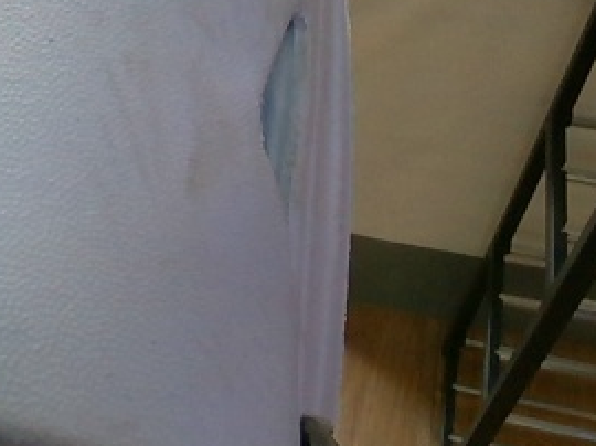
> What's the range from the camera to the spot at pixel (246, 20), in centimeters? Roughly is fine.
9 centimeters.
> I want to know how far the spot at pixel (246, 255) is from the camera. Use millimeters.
82 millimeters.
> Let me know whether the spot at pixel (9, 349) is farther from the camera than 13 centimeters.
No.
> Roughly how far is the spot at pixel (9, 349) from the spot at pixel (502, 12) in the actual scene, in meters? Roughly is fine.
0.55 meters.
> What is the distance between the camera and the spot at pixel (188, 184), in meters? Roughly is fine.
0.08 meters.
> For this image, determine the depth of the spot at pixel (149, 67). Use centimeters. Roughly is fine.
8 centimeters.
